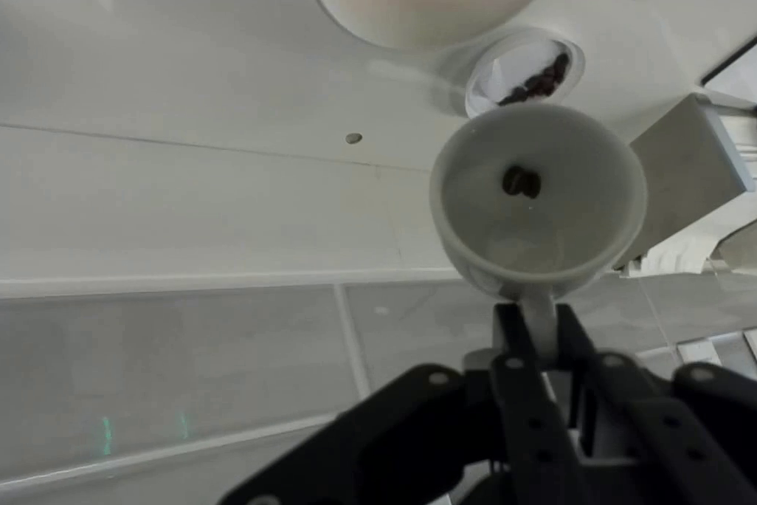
How far should the jaws open to grab the white cup in m?
0.062m

